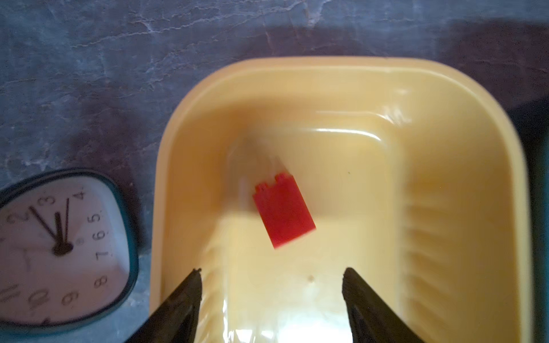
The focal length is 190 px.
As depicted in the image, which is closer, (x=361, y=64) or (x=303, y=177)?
(x=361, y=64)

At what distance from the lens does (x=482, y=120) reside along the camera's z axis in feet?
0.290

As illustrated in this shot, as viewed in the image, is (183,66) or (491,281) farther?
(183,66)

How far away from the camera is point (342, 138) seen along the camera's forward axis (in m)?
0.146

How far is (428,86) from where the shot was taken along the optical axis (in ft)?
0.301

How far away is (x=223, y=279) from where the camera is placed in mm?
143

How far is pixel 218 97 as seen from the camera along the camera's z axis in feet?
0.314

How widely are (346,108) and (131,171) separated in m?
0.170

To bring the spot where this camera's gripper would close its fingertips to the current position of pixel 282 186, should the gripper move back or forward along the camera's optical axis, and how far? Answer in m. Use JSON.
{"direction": "forward", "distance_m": 0.038}

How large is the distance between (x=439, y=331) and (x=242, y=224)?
0.139 m

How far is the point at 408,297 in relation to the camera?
5.37 inches

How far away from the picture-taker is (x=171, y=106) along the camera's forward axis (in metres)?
0.158

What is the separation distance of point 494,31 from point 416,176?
131mm

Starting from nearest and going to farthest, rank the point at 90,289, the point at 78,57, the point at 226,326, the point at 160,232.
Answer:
the point at 160,232
the point at 90,289
the point at 226,326
the point at 78,57

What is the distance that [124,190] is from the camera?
0.155 m

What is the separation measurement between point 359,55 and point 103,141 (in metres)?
0.218

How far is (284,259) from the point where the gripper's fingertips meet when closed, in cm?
5.3

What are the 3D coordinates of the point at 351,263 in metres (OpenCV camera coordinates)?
(0.059, 0.065, 0.143)

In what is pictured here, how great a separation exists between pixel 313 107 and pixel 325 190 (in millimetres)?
58

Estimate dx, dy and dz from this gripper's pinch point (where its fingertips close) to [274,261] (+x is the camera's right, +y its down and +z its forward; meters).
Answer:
(0.002, 0.013, 0.051)

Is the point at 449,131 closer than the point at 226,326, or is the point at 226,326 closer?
the point at 449,131

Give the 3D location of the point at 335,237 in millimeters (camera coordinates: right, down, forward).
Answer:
(47, 47, 145)

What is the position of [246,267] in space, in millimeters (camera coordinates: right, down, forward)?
(-19, 68, 145)

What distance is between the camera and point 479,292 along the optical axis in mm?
95

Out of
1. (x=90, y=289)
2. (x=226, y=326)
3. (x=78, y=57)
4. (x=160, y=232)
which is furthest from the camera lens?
(x=78, y=57)

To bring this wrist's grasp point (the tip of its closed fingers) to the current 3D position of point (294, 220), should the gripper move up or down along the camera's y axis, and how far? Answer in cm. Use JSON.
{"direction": "up", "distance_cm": 1.9}

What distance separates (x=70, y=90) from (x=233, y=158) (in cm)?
15.1
